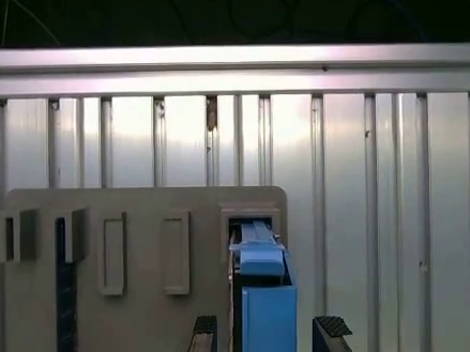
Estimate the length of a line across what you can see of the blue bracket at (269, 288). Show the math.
Real size ≈ 2.0 cm
Opposite edges: (241, 292), (294, 285)
Size in the image = √((294 - 241)² + (292 - 285)²) = 53 px
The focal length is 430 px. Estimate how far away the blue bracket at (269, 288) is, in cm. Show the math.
Depth = focal length × real size / size in the image = 430 × 2.0 / 53 = 16.2 cm
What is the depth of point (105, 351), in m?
0.308
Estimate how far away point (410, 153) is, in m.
0.321
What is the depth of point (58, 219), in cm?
28.6
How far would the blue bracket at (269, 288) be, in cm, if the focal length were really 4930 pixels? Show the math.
Depth = focal length × real size / size in the image = 4930 × 2.0 / 53 = 186.0 cm
